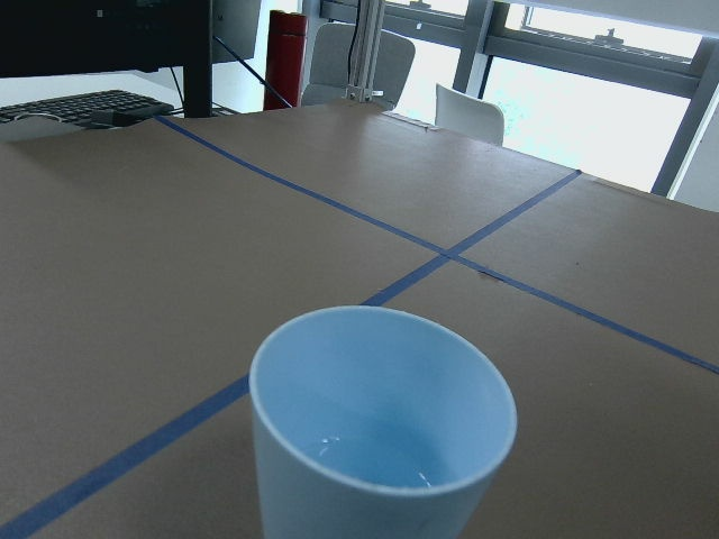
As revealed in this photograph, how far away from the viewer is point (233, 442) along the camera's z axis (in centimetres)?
22.9

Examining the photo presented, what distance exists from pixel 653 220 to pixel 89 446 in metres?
0.606

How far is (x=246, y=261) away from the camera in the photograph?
0.373 metres

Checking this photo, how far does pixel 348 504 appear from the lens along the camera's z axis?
0.121 metres

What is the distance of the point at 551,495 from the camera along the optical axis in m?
0.231

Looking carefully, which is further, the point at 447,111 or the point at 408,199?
the point at 447,111

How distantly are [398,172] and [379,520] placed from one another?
519mm

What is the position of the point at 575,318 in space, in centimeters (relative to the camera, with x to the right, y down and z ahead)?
(15.5, 3.7, 37.3)

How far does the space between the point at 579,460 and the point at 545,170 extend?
54.0 centimetres

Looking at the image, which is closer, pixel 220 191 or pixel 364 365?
pixel 364 365

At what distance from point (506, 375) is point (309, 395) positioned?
0.155 metres

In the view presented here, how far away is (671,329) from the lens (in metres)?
0.380

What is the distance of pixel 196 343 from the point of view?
0.285m

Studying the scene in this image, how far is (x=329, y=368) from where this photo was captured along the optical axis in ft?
0.620

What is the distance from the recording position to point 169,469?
0.697 ft

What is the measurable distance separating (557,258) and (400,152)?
292mm

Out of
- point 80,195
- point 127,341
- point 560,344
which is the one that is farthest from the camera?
point 80,195

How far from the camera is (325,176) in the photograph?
0.555 meters

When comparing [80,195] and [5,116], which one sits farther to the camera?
[5,116]

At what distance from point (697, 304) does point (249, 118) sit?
0.560m

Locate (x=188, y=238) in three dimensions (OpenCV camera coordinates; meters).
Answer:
(-0.128, -0.022, 0.388)

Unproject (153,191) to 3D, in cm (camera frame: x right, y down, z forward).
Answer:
(-18.1, -6.7, 45.3)

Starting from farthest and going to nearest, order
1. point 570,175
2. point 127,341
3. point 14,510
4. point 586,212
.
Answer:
1. point 570,175
2. point 586,212
3. point 127,341
4. point 14,510
